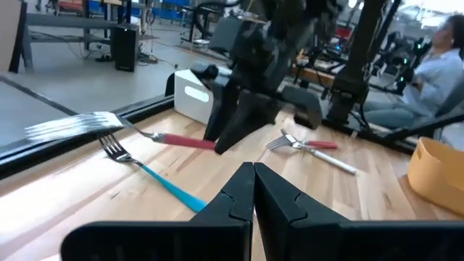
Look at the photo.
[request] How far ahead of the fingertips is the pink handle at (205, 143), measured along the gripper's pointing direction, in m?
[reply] It's 0.155 m.
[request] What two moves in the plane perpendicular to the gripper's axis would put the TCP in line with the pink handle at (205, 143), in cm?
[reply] Go 4.3 cm left and 5.0 cm down.
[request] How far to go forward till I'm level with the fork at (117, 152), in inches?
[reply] Roughly 8.5 in.
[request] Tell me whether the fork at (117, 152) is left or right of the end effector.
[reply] left
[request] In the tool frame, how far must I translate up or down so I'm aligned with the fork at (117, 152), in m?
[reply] Move the gripper 0.090 m down.
